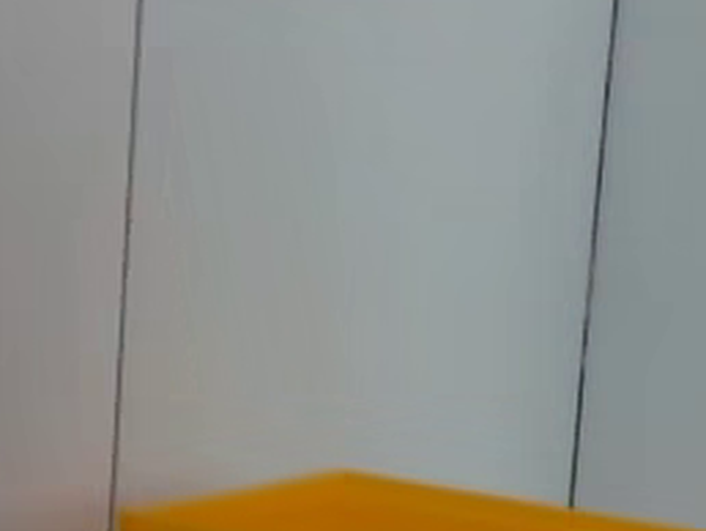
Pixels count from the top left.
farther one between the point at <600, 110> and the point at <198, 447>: The point at <600, 110>
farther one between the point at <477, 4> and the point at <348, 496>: The point at <477, 4>
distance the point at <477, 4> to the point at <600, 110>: 17 centimeters
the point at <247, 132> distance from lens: 66 centimeters
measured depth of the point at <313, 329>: 71 centimeters
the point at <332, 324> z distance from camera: 73 centimeters
